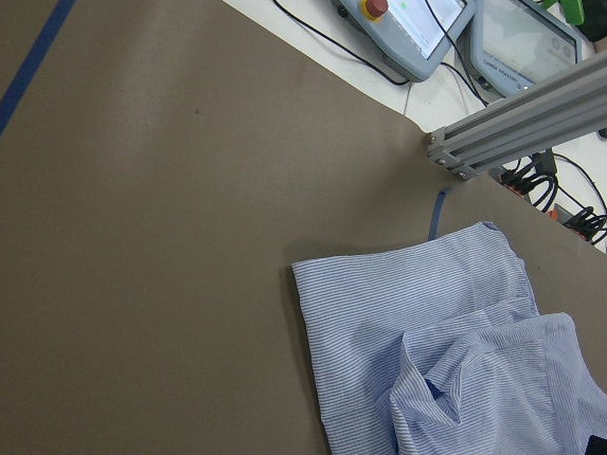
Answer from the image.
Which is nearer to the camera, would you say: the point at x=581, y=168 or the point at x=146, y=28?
the point at x=146, y=28
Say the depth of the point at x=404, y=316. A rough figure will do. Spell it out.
forty-eight centimetres
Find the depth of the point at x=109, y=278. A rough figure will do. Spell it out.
thirty-five centimetres
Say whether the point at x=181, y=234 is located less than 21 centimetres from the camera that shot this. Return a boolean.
false
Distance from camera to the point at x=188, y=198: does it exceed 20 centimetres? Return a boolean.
true
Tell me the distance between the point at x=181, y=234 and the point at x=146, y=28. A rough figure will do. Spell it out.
seventeen centimetres
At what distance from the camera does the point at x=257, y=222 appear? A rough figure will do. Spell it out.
forty-two centimetres
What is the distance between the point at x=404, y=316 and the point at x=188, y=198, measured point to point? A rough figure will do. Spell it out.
twenty-four centimetres
